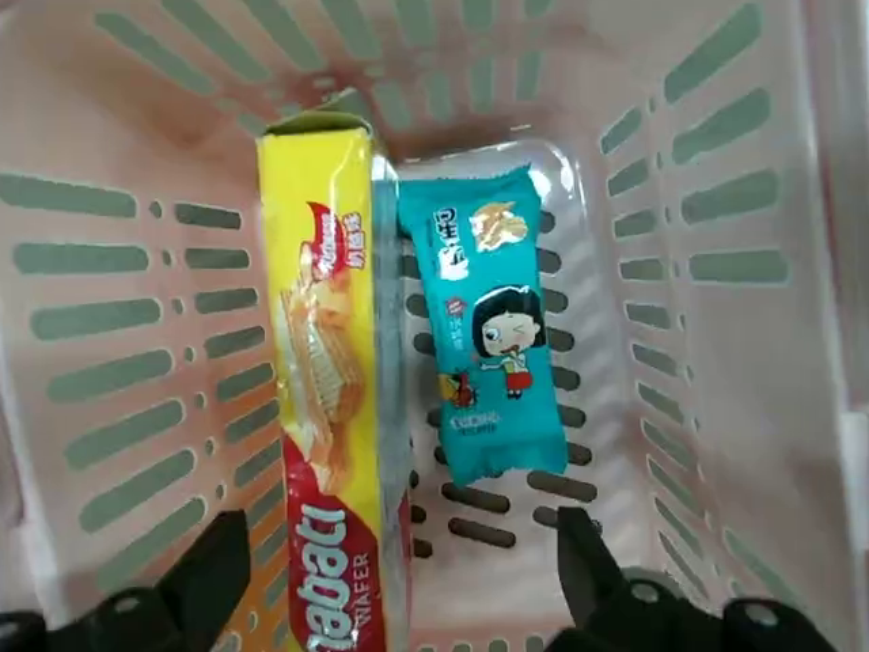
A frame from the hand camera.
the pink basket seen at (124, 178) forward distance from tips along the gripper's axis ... 1.7 cm
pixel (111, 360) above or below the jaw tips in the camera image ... above
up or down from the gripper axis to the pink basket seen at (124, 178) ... up
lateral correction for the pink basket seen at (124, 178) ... left
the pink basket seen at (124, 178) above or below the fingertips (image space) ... above
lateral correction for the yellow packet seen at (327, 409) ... left
